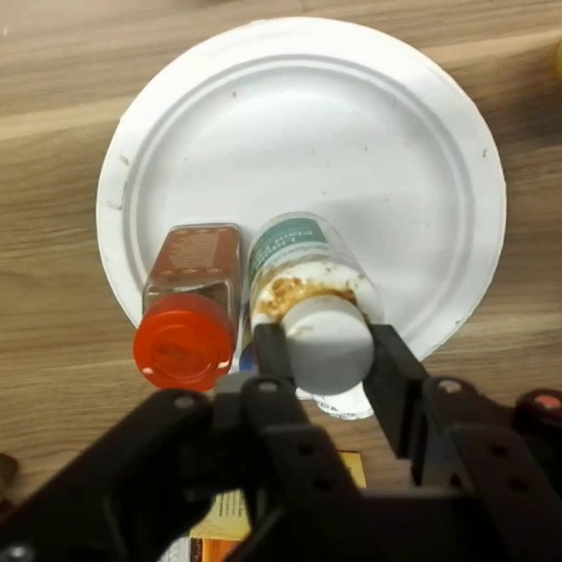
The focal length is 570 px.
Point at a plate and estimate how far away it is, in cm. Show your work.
Location: (297, 133)
Opposite edges: (104, 158), (505, 202)
Apparent size = √((505 - 104)² + (202 - 158)²) = 403 px
Physical size ≈ 20.8 cm
Depth = focal length × physical size / apparent size = 570 × 20.8 / 403 = 29.4 cm
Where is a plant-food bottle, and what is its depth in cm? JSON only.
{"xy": [294, 257], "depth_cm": 18.5}
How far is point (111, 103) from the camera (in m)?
0.307
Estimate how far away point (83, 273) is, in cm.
35.4
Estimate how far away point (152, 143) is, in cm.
30.0
